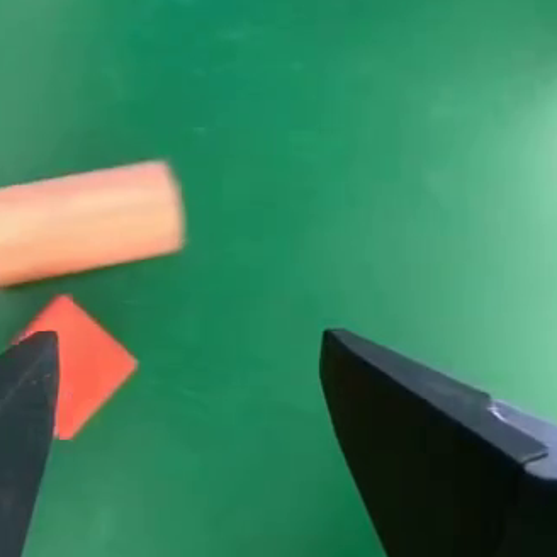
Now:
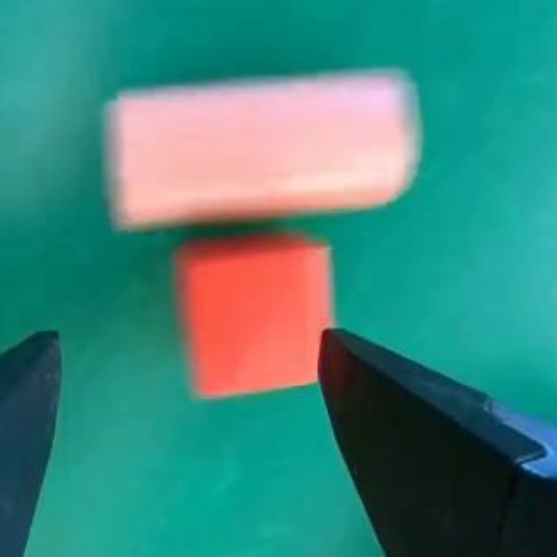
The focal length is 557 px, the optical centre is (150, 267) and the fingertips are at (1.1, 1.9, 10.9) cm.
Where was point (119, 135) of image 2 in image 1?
out of view
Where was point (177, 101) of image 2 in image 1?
[10, 190]
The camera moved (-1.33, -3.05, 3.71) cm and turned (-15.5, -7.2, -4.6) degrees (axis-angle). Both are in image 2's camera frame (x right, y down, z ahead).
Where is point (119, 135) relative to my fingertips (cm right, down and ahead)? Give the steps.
Same point in image 1: out of view, so can't triangulate
Depth by eye ≈ 11.5 cm
Right of the camera = (x - centre x) × depth / focal length = (119 - 150) × 11.5 / 557 = -0.6 cm
Down from the camera = (y - centre y) × depth / focal length = (135 - 267) × 11.5 / 557 = -2.7 cm
Offset = (right, down, depth) - fingertips = (-0.6, -2.7, 11.5) - (1.1, 1.9, 10.9) = (-1.7, -4.6, 0.6) cm
If I closed now, would that point be between the fingertips? no
